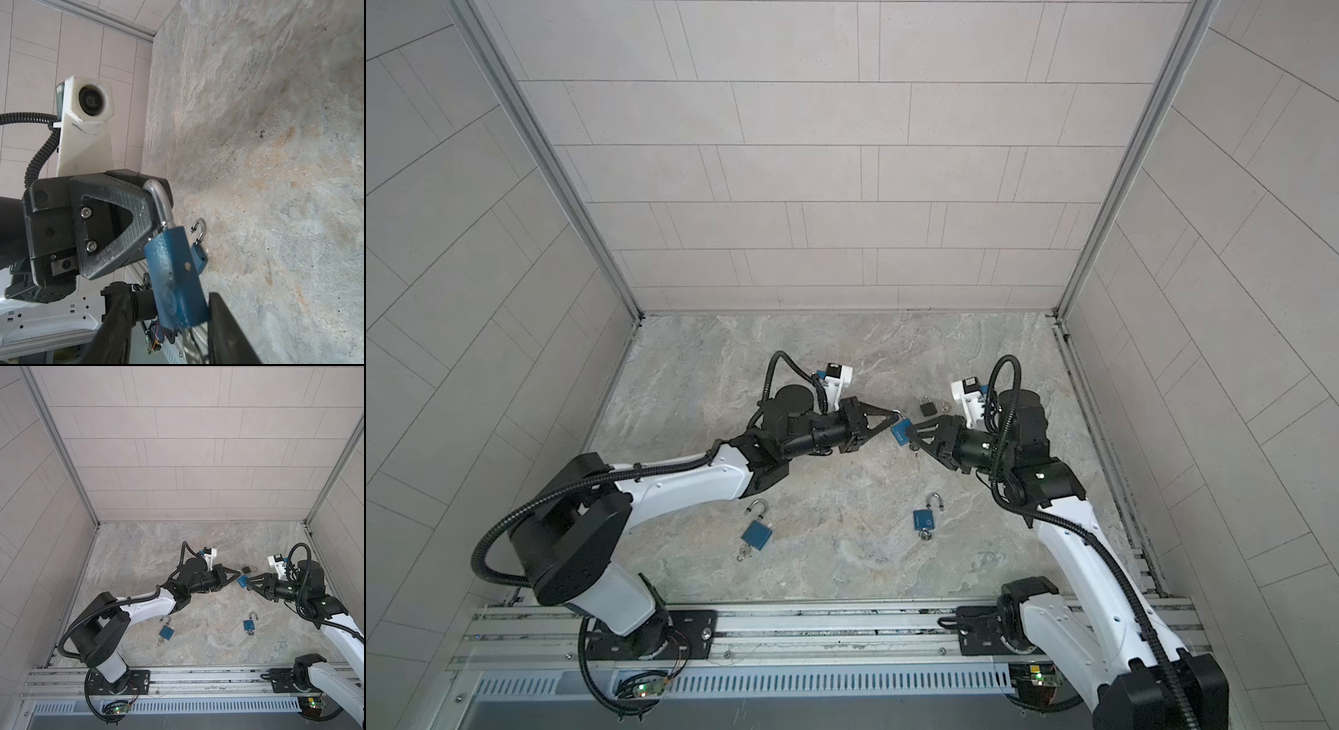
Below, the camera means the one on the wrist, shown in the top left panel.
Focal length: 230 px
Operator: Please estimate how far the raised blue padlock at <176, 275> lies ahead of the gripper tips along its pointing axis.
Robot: 0.008 metres
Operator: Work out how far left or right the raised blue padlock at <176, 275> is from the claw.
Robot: 0.006 metres to the right
